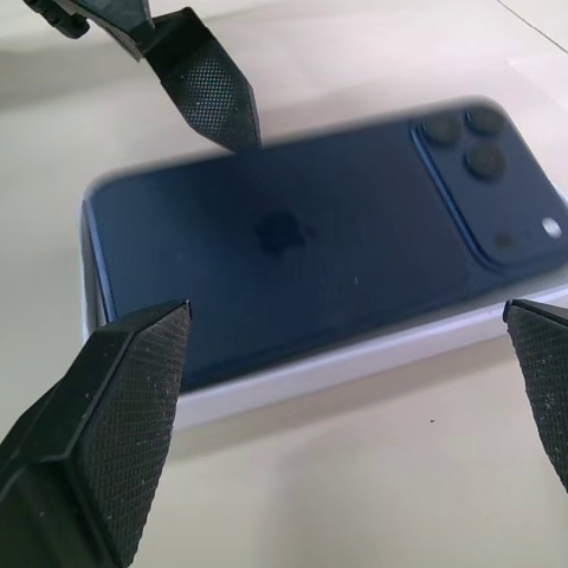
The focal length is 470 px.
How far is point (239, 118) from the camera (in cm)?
17.7
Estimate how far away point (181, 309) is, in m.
0.095
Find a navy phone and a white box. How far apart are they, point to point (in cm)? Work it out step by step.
Navy phone: at (304, 245), depth ≈ 16.8 cm
White box: at (365, 361), depth ≈ 16.1 cm
Difference across the image ≈ 4.5 cm
Depth difference = 16.8 − 16.1 = 0.7 cm
Total distance = √(difference across the image² + depth difference²) = √(4.5² + 0.7²) = 4.6 cm
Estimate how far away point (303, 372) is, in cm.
15.2
